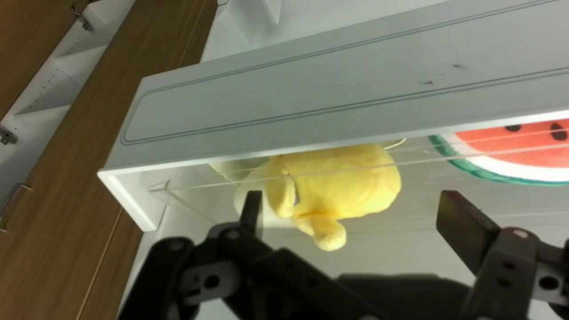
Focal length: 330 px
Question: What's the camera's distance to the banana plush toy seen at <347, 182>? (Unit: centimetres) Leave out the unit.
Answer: 18.4

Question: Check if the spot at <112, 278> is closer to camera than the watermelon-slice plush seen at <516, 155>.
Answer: no

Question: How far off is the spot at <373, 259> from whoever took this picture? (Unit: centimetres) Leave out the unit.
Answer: 27.7

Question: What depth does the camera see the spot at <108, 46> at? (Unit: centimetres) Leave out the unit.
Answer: 112.1

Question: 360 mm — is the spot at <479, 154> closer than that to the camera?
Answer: yes

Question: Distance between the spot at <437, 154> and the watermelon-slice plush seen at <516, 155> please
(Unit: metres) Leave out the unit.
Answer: 0.040

